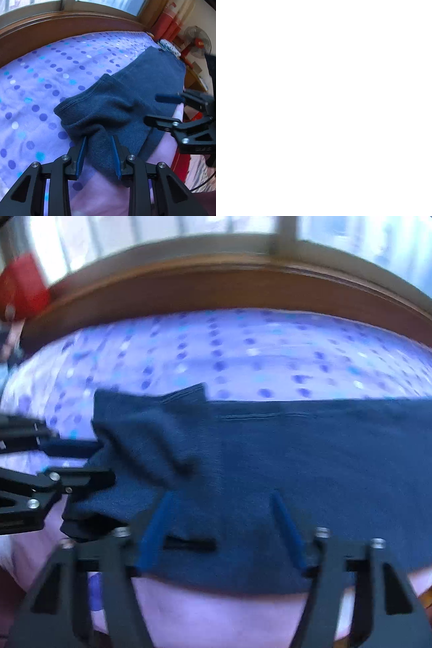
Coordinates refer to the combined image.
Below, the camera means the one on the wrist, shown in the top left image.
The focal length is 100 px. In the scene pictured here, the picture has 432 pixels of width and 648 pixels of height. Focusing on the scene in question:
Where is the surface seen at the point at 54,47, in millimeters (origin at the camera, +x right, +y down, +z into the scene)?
(-130, -155, 201)

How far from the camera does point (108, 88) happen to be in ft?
0.530

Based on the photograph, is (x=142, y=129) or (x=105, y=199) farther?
(x=142, y=129)

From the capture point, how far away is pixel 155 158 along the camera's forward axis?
0.157 m

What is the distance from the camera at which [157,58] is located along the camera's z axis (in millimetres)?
372

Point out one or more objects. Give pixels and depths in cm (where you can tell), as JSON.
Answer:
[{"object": "dark blue garment", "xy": [141, 103], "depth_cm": 16.4}, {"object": "fan", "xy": [197, 42]}, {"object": "bed", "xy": [24, 92], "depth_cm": 12.6}]

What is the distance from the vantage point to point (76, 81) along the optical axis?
0.178 metres

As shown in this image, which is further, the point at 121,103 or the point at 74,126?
the point at 121,103

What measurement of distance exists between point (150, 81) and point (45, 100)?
0.823ft

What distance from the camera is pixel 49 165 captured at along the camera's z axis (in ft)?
0.209

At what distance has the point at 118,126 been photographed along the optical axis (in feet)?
0.460

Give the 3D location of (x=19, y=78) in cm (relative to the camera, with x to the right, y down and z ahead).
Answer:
(-16.3, -5.8, 13.1)

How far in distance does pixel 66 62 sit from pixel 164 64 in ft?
1.313

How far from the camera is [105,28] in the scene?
340 millimetres

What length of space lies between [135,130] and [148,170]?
0.085m

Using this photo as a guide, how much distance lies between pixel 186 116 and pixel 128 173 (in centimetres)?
224.1

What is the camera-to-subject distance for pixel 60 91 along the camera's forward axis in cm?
15.6

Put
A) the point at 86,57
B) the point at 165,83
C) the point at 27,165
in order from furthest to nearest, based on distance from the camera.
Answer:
the point at 165,83
the point at 86,57
the point at 27,165
